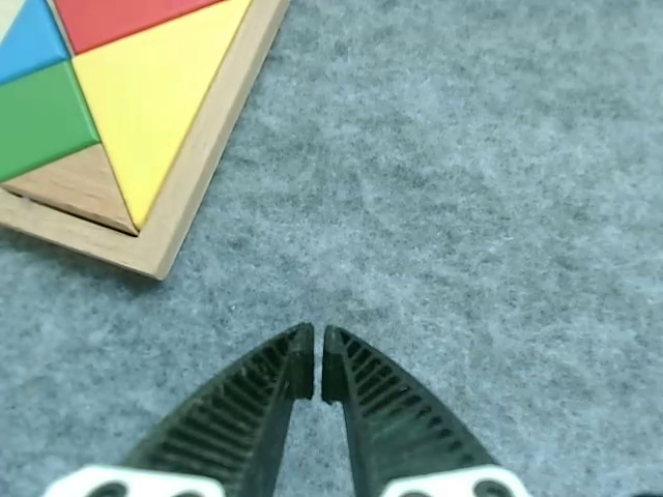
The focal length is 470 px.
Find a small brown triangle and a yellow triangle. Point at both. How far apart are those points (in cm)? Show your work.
Small brown triangle: at (77, 183), depth ~ 14.6 cm
Yellow triangle: at (146, 82), depth ~ 15.7 cm
Offset in the image plane ~ 3.9 cm
Depth offset = 15.7 - 14.6 = 1.1 cm
Distance = sqrt(offset in the image plane**2 + depth offset**2) = sqrt(3.9**2 + 1.1**2) = 4.1 cm
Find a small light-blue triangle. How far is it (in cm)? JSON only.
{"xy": [33, 46], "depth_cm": 16.0}
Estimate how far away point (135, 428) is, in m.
0.137
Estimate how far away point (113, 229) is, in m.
0.146
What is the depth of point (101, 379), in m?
0.141
